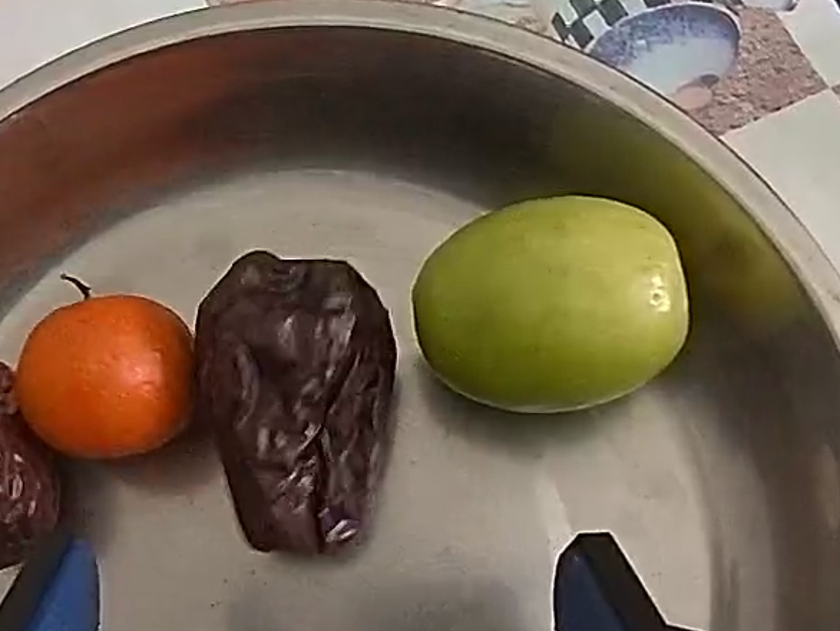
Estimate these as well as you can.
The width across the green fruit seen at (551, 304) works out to 1.9 inches.
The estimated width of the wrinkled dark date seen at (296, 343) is 1.4 inches.
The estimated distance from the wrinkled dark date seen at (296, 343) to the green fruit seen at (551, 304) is 1.7 inches.
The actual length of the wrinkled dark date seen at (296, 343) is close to 2.1 inches.
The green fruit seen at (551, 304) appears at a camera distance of 5.7 inches.
